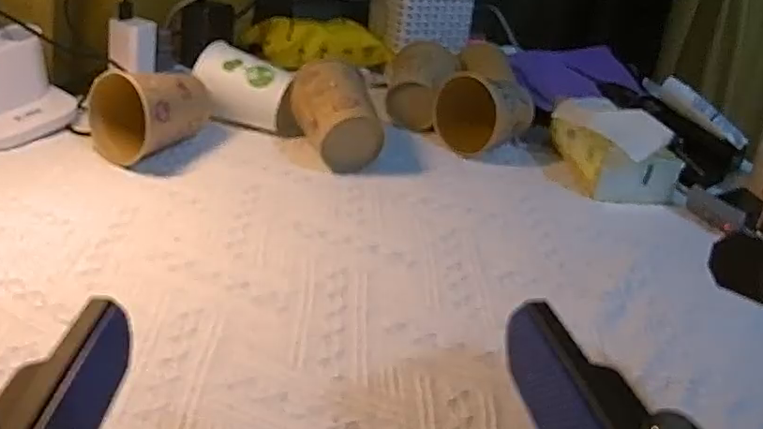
Q1. Does moving the brown cup at <330, 97> leftward, as the camera sees it, eat into the gap between it and the white desk lamp at <2, 89>?
A1. Yes.

Q2. Does nudging the brown cup at <330, 97> toward the right edge of the picture mean closing in on the white desk lamp at <2, 89> sideways?
A2. No.

